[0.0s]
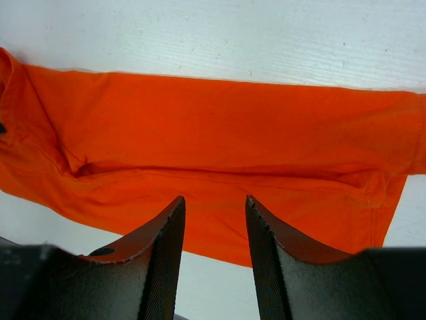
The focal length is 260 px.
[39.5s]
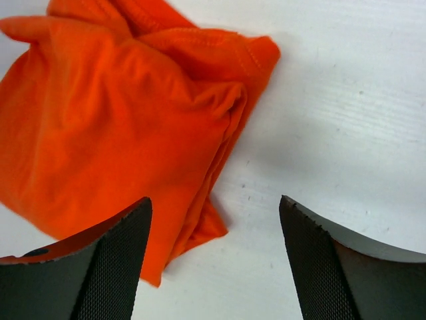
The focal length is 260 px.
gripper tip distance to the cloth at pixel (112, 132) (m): 0.087
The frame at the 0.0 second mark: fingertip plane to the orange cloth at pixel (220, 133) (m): 0.124
